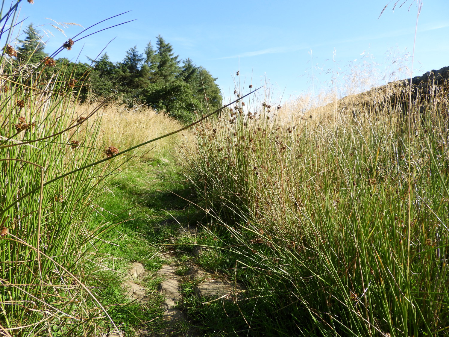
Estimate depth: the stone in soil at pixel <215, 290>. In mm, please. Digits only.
1808
